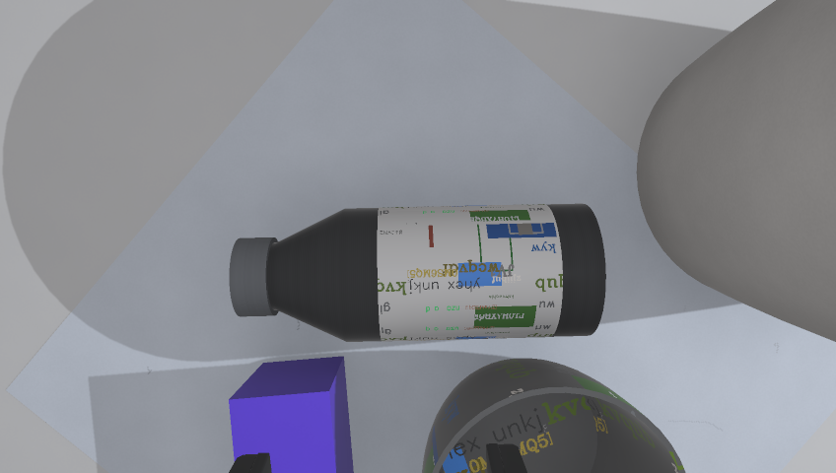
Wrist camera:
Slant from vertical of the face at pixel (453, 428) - 0 degrees
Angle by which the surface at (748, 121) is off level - 87 degrees
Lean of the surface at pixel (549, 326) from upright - 42 degrees
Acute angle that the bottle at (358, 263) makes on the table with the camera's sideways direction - 1 degree
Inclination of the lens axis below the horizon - 87 degrees
